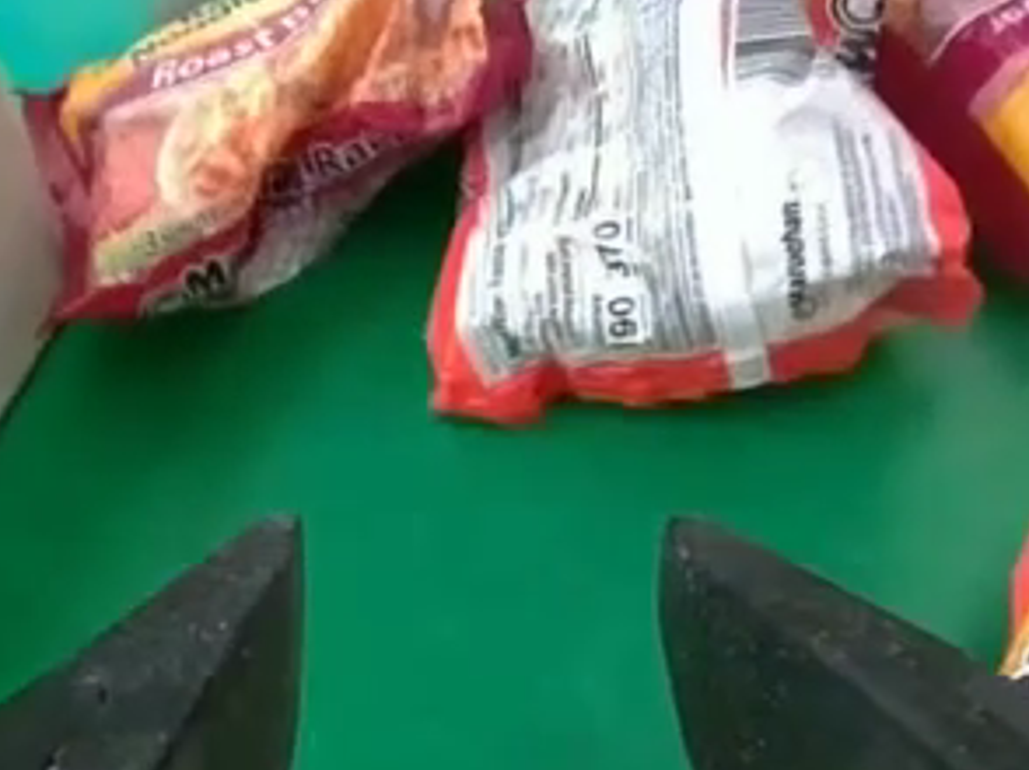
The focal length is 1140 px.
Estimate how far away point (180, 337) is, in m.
0.288
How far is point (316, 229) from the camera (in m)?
0.281
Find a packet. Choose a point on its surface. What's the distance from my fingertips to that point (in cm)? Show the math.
Where the fingertips would meet: at (486, 562), depth ≈ 11.0 cm
Packet: at (218, 141), depth ≈ 25.5 cm
Forward = object depth - fingertip depth = 25.5 - 11.0 = 14.5 cm
Right of the fingertips ≈ -4.7 cm
Down from the fingertips ≈ -6.9 cm
Total distance = √(forward² + right² + down²) = √(14.5² + (-4.7)² + (-6.9)²) = 16.7 cm
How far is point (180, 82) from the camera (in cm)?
27.3
